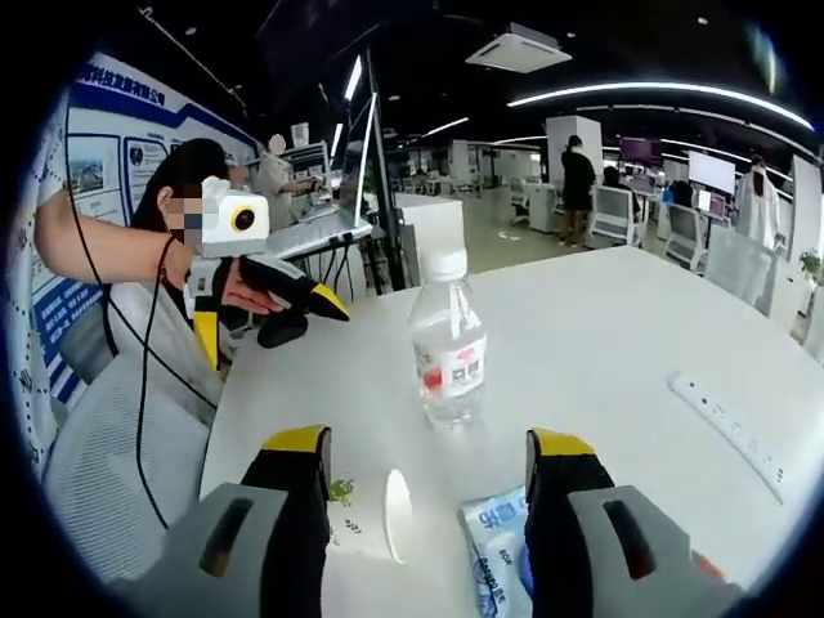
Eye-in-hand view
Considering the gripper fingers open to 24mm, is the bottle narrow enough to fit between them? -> No
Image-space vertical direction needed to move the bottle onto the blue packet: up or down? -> Down
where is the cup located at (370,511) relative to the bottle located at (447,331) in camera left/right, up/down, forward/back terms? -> Left: 49mm, down: 109mm, back: 59mm
